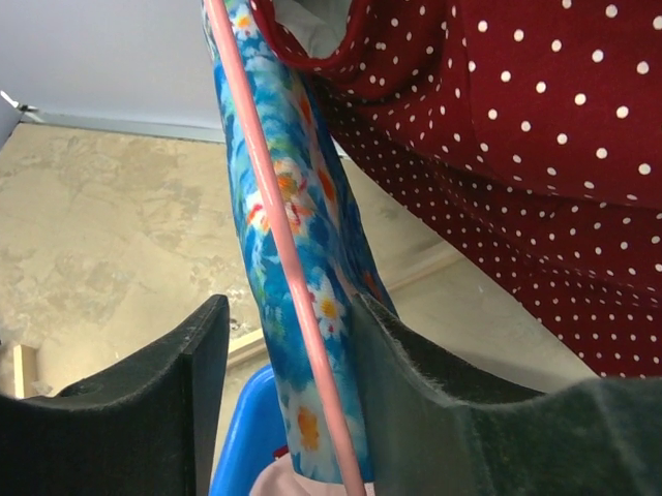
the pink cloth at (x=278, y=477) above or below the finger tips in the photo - Below
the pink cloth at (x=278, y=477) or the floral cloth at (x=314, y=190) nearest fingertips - The floral cloth
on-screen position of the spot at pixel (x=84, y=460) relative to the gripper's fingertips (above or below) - Below
